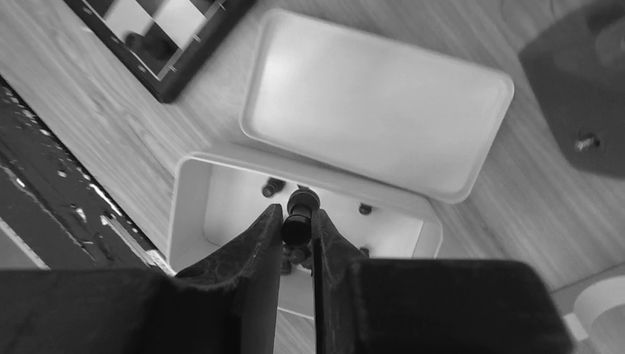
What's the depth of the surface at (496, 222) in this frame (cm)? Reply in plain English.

The camera is 25.3 cm from the surface at (496, 222).

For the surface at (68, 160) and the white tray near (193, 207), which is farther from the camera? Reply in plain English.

I think the surface at (68, 160).

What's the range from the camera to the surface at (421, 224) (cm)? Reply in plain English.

The camera is 26.0 cm from the surface at (421, 224).

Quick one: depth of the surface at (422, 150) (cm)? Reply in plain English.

It's 24.8 cm away.

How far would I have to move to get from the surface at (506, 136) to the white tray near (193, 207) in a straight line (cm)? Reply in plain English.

About 25.4 cm.

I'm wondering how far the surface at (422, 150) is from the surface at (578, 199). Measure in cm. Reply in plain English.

Around 12.3 cm, point to point.

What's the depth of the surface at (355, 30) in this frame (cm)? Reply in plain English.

The camera is 23.2 cm from the surface at (355, 30).

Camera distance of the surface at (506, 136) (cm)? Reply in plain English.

Estimated at 23.8 cm.

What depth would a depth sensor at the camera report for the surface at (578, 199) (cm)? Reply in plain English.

Its depth is about 23.9 cm.

